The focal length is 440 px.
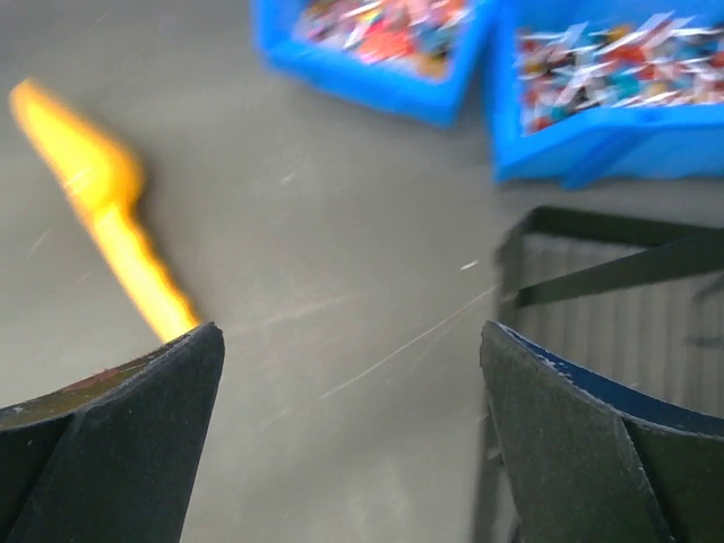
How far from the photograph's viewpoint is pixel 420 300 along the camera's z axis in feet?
1.115

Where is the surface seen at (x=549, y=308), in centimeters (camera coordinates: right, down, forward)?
(14.2, 2.5, 33.4)

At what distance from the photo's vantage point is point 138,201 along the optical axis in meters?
0.364

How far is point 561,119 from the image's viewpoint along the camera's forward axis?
1.122ft

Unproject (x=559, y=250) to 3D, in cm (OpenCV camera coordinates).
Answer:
(15.3, -1.9, 34.1)

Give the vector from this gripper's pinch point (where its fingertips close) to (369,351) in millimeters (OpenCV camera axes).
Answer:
(9, 37, 187)

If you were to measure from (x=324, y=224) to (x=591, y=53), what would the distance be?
0.252 m

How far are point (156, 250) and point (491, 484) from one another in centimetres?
31.3

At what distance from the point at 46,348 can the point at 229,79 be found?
0.871 ft

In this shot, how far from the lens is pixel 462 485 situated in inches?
12.49

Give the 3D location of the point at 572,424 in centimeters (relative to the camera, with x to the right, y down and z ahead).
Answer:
(4.2, 2.9, 8.6)

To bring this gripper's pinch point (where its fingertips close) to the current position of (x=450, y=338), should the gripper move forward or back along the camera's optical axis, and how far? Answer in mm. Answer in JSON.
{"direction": "forward", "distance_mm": 185}

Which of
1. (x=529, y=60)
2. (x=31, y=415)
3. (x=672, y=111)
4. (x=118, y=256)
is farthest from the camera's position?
(x=529, y=60)

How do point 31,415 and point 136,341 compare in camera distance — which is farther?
point 136,341

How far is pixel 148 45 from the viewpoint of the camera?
38.6cm

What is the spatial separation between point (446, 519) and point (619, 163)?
0.279 metres

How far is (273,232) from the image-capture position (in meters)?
0.354

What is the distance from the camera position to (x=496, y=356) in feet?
0.438

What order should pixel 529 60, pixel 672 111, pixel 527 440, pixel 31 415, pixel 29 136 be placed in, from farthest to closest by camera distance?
pixel 29 136
pixel 529 60
pixel 672 111
pixel 527 440
pixel 31 415

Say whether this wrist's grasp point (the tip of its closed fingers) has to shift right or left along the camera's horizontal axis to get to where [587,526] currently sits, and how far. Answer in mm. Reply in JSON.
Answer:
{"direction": "right", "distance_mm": 46}

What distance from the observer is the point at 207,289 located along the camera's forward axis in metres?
0.349

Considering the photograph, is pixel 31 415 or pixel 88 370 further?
pixel 88 370

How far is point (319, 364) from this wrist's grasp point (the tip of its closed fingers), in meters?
0.195

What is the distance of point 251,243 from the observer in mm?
354

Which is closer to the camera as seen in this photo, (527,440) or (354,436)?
(527,440)

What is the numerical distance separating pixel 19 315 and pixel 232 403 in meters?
0.190

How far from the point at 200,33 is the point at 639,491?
0.443 metres
